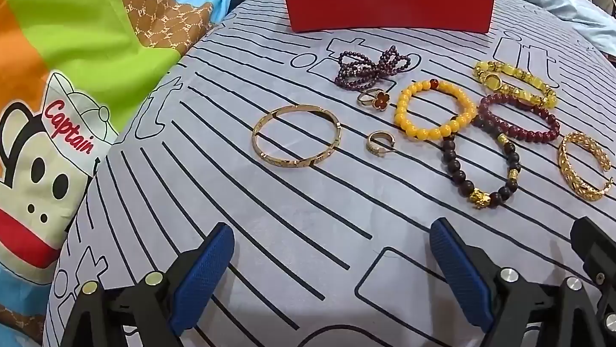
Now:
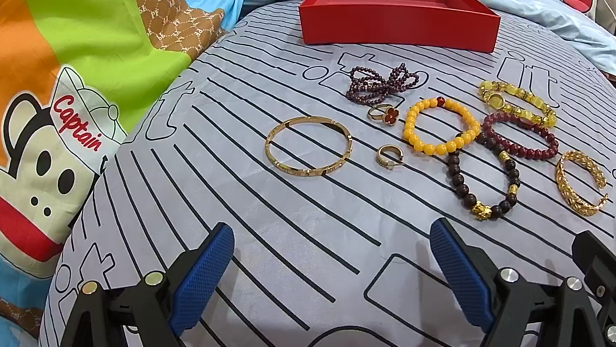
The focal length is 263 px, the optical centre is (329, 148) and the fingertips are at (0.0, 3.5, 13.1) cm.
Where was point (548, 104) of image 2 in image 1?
[547, 84]
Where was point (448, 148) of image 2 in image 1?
[442, 132]
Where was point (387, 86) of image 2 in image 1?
[377, 70]
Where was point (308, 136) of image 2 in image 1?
[296, 125]
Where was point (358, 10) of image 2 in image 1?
out of view
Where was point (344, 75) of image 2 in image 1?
[333, 61]
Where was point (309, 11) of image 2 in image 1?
out of view
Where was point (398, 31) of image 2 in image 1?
[389, 15]
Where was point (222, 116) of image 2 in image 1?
[210, 110]
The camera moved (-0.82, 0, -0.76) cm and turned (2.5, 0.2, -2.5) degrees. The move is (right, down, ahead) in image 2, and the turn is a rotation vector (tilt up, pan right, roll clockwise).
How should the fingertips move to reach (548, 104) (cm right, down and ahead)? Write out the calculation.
In image 1: (547, 84)
Lens distortion: too large to triangulate
Estimated depth ≈ 18.9 cm
Right of the camera ≈ 21.5 cm
Down from the camera ≈ -4.2 cm
Offset = (right, down, depth) − fingertips = (21.5, -4.2, 18.9) − (0.0, 3.5, 13.1) = (21.5, -7.7, 5.8) cm
Between the fingers? no
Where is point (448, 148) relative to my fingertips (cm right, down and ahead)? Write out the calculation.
In image 1: (442, 132)
Lens distortion: small
Corrected for the turn = (442, 132) rotated by (-2.5, -0.2, 2.5) degrees = (441, 148)
Parallax in x = 441 − 448 = -7 px, too small to triangulate
Estimated depth ≈ 15.9 cm
Right of the camera ≈ 7.7 cm
Down from the camera ≈ 0.0 cm
Offset = (right, down, depth) − fingertips = (7.7, 0.0, 15.9) − (0.0, 3.5, 13.1) = (7.7, -3.5, 2.8) cm
Between the fingers? no
